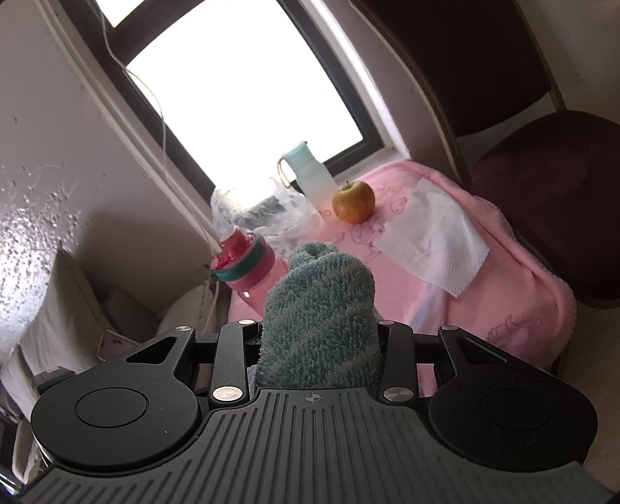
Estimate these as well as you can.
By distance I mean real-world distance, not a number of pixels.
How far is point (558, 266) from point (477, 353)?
Approximately 319 mm.
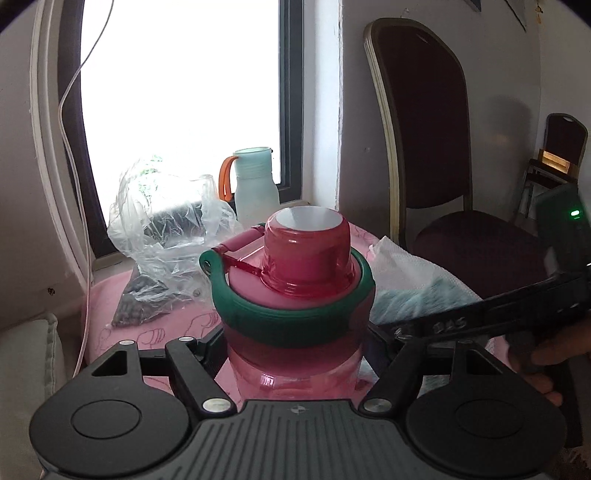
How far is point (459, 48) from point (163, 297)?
Approximately 953 mm.
